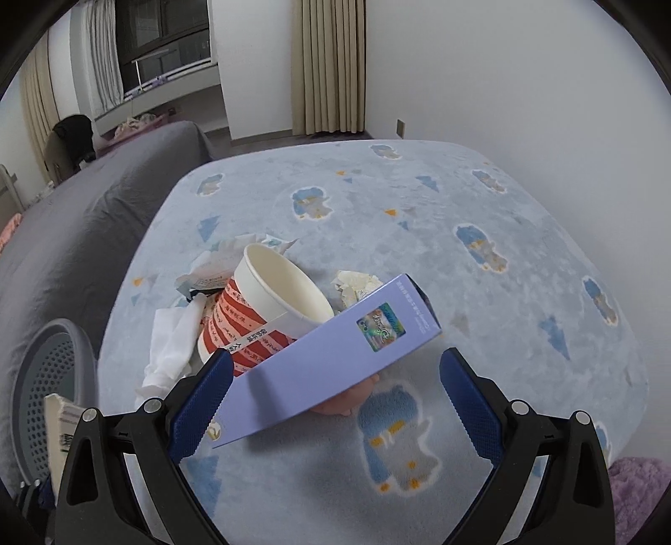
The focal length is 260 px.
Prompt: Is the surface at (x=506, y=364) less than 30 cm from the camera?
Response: Yes.

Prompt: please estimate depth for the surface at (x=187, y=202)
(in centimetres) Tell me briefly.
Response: About 36.6 cm.

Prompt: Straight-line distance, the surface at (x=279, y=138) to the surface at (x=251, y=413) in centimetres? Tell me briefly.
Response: About 209.3 cm.

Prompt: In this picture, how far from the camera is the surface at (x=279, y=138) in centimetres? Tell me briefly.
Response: It's roughly 176.2 cm from the lens.

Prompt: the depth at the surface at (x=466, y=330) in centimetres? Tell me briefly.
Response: I'd say 21.0 cm.

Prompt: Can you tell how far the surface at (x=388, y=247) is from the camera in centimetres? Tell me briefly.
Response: I'd estimate 28.0 cm.

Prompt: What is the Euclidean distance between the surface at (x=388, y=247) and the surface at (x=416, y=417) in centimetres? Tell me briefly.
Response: About 18.0 cm.

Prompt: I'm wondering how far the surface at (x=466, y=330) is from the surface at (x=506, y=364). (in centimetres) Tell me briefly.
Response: ~5.1 cm

